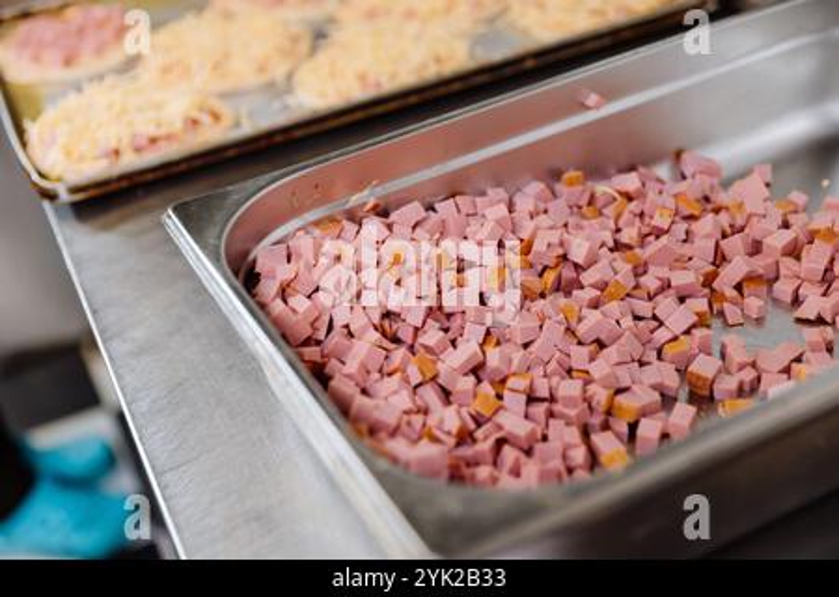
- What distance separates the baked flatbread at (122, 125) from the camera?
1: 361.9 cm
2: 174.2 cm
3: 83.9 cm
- 3
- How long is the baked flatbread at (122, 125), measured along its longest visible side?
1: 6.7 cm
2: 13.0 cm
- 2
